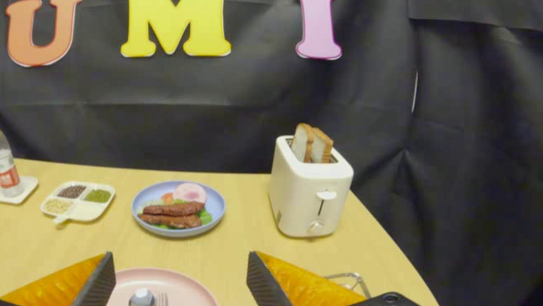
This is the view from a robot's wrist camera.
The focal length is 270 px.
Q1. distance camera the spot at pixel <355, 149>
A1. 0.944 m

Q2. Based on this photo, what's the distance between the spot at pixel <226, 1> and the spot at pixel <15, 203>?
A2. 0.878 m

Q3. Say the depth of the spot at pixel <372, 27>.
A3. 0.817 m

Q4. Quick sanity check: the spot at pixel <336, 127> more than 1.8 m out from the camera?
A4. nope

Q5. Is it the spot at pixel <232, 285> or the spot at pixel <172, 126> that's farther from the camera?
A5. the spot at pixel <172, 126>

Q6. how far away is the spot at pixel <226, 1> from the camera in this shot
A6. 0.700 m

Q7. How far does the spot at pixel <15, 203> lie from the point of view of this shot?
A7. 0.386 m

